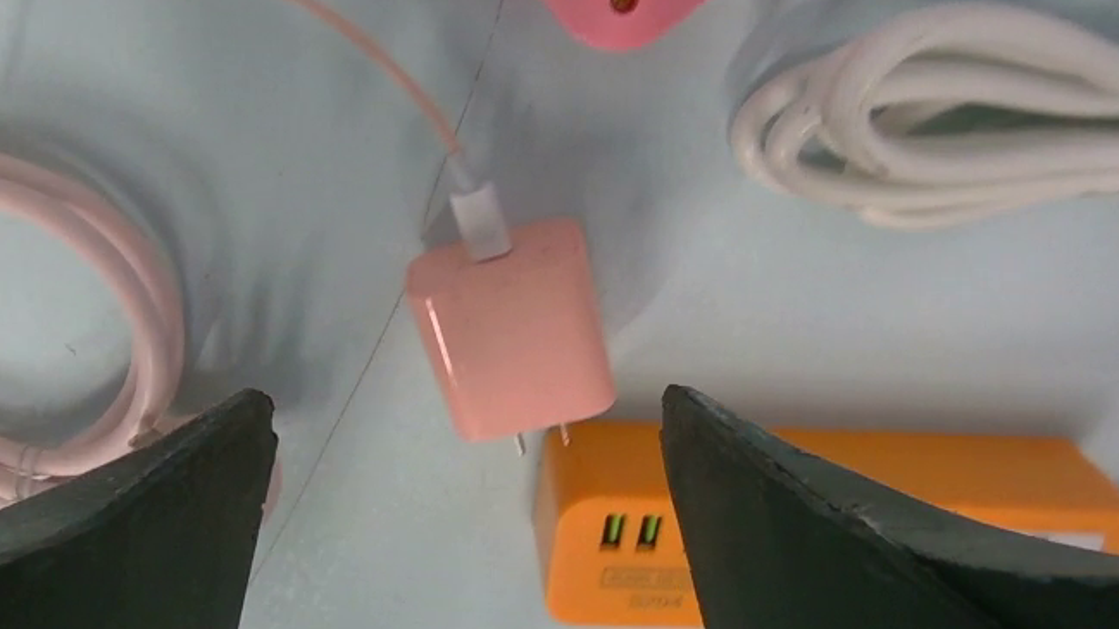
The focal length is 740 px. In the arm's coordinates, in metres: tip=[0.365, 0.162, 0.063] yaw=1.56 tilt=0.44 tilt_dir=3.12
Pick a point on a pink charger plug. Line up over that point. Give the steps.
Pink charger plug: pixel (511, 326)
Where the gripper would land: (465, 341)
Offset right in the picture: about 0.010 m
Offset up in the picture: about 0.004 m
Picture right, in the arm's axes = (cos(yaw), sin(yaw)) = (cos(1.56), sin(1.56)) = (0.011, 1.000)
Picture up, in the arm's axes = (-sin(yaw), cos(yaw)) = (-1.000, 0.011)
Move = offset right * picture right + offset up * picture up = 0.010 * (0.011, 1.000) + 0.004 * (-1.000, 0.011) = (-0.004, 0.010) m
Target = tip + move = (0.365, 0.162) + (-0.004, 0.010) = (0.361, 0.172) m
Distance to move = sqrt((-0.004)^2 + 0.010^2) = 0.011 m
Lined up before the move (within 0.02 m)? 0.011 < 0.02, so yes
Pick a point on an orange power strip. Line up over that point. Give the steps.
Orange power strip: pixel (904, 467)
Where the gripper would land: (465, 341)
Offset right in the picture: about 0.122 m
Offset up in the picture: about -0.047 m
Picture right, in the arm's axes = (cos(yaw), sin(yaw)) = (cos(1.56), sin(1.56)) = (0.011, 1.000)
Picture up, in the arm's axes = (-sin(yaw), cos(yaw)) = (-1.000, 0.011)
Move = offset right * picture right + offset up * picture up = 0.122 * (0.011, 1.000) + (-0.047) * (-1.000, 0.011) = (0.048, 0.121) m
Target = tip + move = (0.365, 0.162) + (0.048, 0.121) = (0.413, 0.283) m
Distance to move = sqrt(0.048^2 + 0.121^2) = 0.130 m
Lined up before the move (within 0.02 m)? 0.130 >= 0.02, so no
